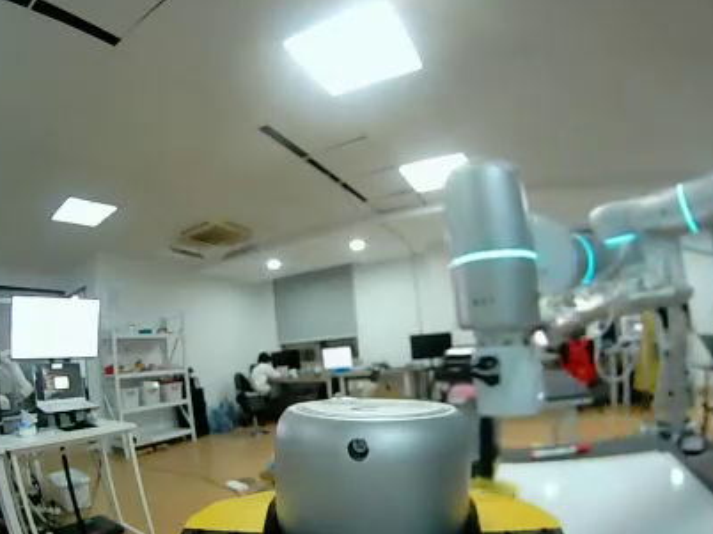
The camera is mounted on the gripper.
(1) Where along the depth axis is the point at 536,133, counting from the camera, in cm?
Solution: About 274.4 cm
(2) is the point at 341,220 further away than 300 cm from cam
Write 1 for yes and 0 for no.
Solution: 1
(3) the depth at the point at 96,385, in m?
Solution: About 3.806 m
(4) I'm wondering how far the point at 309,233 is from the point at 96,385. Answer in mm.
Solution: About 3418 mm
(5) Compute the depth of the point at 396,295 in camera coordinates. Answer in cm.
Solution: About 557.3 cm
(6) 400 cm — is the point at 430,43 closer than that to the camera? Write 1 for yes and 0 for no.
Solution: 1
